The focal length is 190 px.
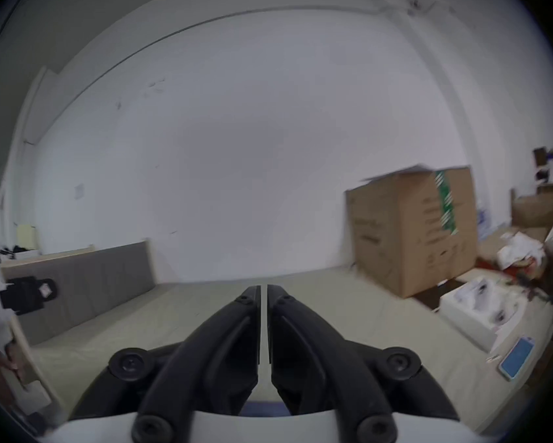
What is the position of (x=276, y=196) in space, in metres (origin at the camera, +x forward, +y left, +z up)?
(1.210, -0.003, 0.161)

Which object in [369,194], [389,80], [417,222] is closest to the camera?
[417,222]

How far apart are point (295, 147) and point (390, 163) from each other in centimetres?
70.8

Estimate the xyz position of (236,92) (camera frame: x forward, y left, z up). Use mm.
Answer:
(1195, 299, 997)

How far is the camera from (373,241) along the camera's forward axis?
2.844 ft

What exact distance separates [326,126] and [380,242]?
34.39 inches

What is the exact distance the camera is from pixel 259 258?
1.227 m

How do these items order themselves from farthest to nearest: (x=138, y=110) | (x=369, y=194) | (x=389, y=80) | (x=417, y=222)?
(x=138, y=110) → (x=389, y=80) → (x=369, y=194) → (x=417, y=222)

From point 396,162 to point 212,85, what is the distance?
61.83 inches

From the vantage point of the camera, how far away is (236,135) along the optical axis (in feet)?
3.955

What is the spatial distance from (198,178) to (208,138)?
30.7 cm

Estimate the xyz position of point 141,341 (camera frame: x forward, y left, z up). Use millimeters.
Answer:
(494, 507, -476)

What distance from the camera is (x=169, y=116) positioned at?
47.93 inches

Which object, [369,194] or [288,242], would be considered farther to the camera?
[288,242]

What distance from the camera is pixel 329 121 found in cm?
117.5

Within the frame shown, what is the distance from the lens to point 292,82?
1.174 m

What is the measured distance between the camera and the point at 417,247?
585 millimetres

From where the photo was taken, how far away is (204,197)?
4.024ft

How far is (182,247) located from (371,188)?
1269 mm

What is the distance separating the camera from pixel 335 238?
1207 mm

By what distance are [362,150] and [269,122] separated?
26.98 inches

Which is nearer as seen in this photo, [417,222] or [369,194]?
[417,222]

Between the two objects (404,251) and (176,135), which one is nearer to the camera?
(404,251)
